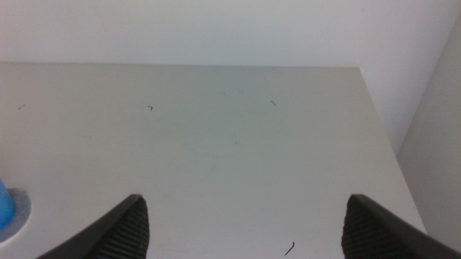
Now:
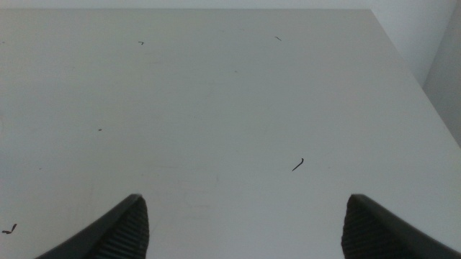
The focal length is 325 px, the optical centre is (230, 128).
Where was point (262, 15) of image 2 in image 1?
[259, 74]
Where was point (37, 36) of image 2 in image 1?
[54, 99]
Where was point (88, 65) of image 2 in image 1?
[104, 134]
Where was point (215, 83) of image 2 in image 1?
[218, 155]
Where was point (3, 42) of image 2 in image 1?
[23, 106]
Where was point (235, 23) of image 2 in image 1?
[235, 84]
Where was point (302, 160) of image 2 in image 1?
[294, 241]
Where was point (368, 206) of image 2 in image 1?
on the gripper
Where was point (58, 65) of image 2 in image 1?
[77, 134]
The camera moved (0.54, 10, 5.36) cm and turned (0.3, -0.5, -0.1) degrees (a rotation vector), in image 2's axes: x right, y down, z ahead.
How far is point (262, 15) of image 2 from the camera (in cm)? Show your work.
Same point in image 1: (259, 74)
Lens distortion: small
Corrected for the turn = (259, 74) rotated by (-0.3, 0.5, 0.1) degrees = (262, 76)
Disparity in y = 76 − 15 = 61 px
Pixels from centre = 76 − 128 = -52 px
Depth = (focal length × move down − pixels from centre × move ahead) / disparity = (325 × 10 − (-52) × 5.36) / 61 = (3250 − (-278.72)) / 61 = 3528.72 / 61 = 57.8 cm
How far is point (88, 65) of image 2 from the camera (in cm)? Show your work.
Same point in image 1: (104, 134)
Lens distortion: small
Corrected for the turn = (104, 134) rotated by (-0.3, 0.5, 0.1) degrees = (107, 135)
Disparity in y = 135 − 65 = 70 px
Pixels from centre = 135 − 128 = 7 px
Depth = (focal length × move down − pixels from centre × move ahead) / disparity = (325 × 10 − 7 × 5.36) / 70 = (3250 − 37.52) / 70 = 3212.48 / 70 = 45.9 cm
